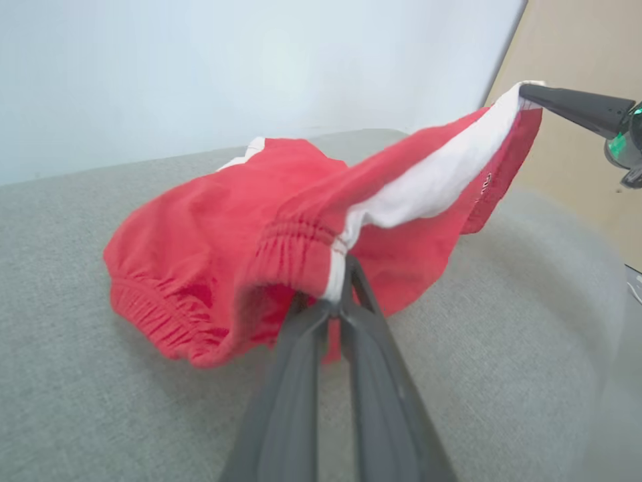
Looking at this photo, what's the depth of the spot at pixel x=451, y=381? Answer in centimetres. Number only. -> 22.4
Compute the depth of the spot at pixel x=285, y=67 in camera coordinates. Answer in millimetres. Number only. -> 640
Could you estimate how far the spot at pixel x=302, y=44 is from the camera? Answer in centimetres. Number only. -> 63.9
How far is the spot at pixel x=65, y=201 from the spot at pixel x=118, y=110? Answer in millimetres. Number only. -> 249
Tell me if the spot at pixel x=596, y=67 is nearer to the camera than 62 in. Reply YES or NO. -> YES
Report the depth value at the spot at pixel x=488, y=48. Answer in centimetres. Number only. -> 116.4
